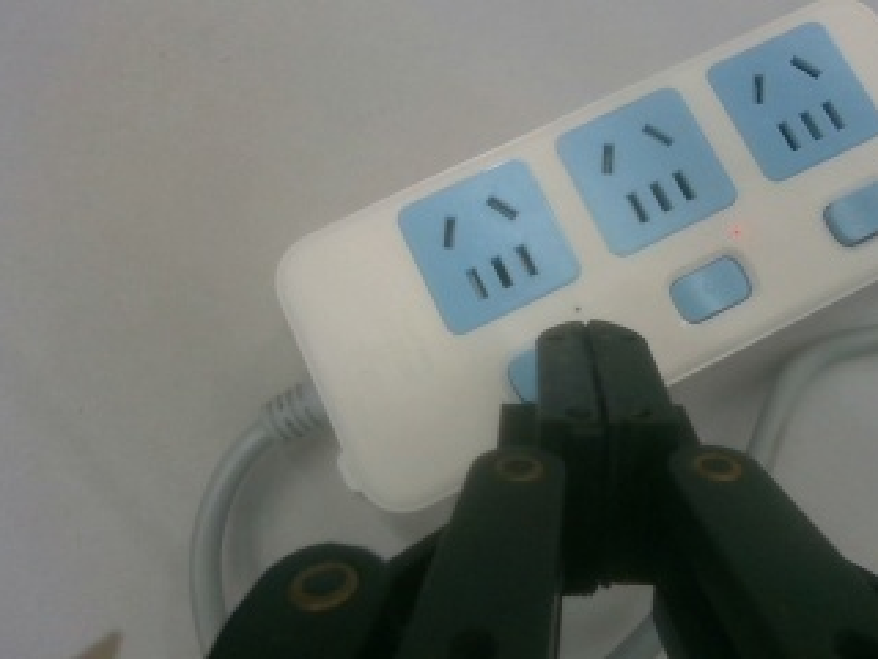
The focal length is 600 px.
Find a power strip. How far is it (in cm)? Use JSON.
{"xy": [703, 207], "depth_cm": 14.2}
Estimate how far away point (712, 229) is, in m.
0.14
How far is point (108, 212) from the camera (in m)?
0.17
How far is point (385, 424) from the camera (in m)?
0.14
